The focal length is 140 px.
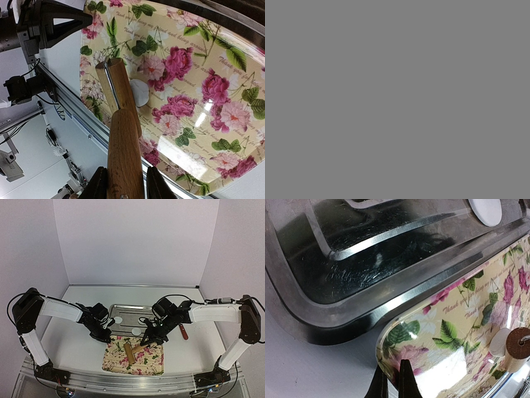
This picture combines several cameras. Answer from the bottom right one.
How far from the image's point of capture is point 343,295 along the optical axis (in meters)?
0.08

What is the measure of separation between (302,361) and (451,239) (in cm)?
13.8

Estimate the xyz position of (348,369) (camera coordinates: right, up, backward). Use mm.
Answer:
(-34, -54, -90)

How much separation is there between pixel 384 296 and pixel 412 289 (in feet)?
0.06

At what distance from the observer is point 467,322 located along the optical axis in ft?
0.38

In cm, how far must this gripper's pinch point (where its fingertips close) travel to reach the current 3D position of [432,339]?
3.7

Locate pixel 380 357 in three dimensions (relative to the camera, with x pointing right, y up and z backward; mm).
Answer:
(-8, -39, -84)

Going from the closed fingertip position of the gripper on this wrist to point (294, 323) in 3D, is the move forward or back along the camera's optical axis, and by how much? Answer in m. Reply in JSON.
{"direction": "back", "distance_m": 0.023}

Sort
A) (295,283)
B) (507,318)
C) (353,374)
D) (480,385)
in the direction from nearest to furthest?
(295,283)
(353,374)
(507,318)
(480,385)

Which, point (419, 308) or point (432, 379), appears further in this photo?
point (432, 379)

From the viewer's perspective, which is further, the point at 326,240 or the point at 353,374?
the point at 353,374

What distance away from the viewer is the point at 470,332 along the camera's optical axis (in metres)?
0.12

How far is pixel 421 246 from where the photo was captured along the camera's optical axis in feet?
0.28

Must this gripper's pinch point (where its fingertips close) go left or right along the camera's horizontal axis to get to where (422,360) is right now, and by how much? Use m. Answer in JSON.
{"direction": "right", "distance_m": 0.023}

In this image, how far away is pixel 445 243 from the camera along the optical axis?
0.09 metres

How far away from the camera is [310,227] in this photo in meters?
0.06

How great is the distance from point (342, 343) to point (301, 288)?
4.3 cm

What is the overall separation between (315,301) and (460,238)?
4.31 inches

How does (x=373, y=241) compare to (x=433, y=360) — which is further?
(x=433, y=360)

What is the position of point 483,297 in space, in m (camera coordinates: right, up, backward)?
(0.084, -0.001, -0.115)

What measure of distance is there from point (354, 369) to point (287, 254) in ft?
0.29

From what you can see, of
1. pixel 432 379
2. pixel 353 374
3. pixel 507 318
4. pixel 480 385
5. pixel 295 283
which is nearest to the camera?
pixel 295 283

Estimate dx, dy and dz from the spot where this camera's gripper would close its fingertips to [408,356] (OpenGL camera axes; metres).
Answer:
(0.011, 0.006, -0.007)

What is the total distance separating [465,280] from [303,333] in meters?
0.12

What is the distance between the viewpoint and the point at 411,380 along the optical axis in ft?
0.23

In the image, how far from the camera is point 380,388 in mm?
61

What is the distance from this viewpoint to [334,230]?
6.8 centimetres
